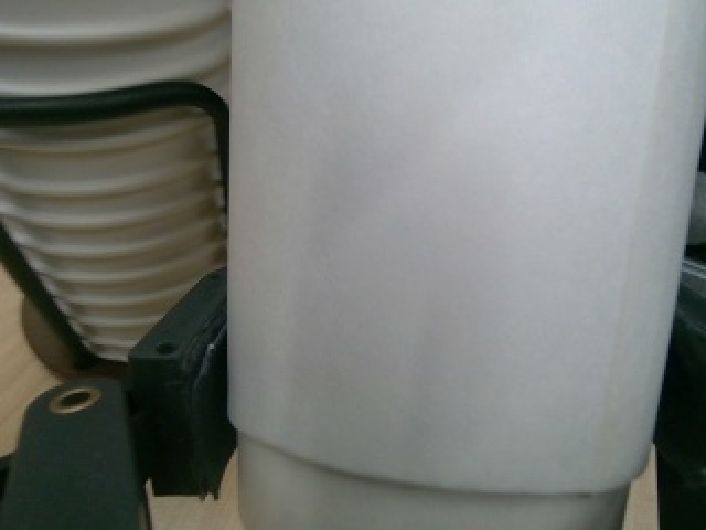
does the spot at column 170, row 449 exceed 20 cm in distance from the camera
no
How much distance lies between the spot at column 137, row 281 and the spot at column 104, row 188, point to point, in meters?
Around 0.039 m, point to point.
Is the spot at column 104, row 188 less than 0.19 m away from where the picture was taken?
yes
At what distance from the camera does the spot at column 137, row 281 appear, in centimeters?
Its depth is about 16.3 cm.
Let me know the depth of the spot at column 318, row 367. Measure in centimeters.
Looks like 6.2 cm.
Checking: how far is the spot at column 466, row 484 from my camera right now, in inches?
Somewhere near 2.3 in.
